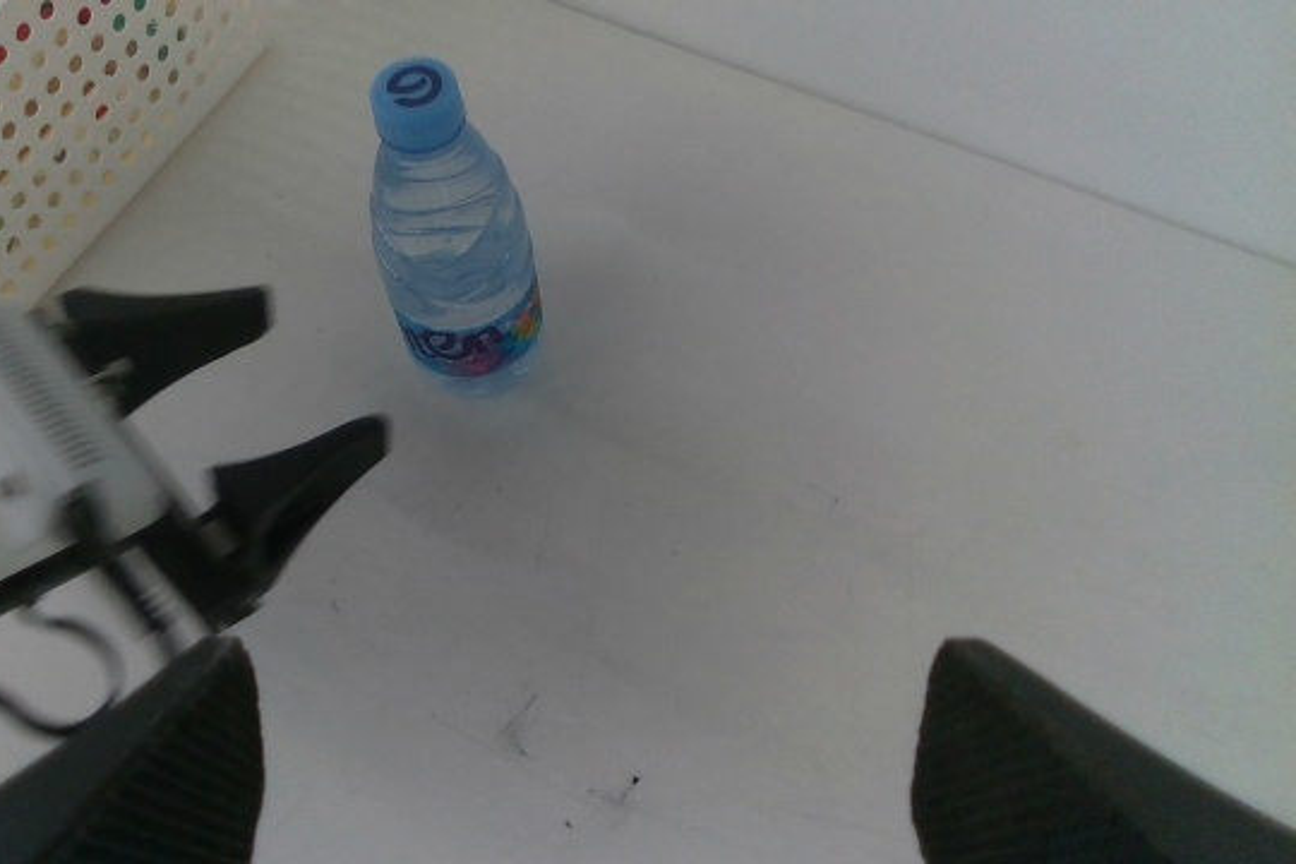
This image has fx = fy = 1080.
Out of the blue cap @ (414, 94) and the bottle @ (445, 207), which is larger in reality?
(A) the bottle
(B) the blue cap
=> A
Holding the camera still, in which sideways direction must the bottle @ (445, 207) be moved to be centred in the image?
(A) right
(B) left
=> A
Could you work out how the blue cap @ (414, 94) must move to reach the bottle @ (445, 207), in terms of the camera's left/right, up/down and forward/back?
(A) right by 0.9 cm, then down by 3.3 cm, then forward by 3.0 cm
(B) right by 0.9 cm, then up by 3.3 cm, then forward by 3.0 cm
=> A
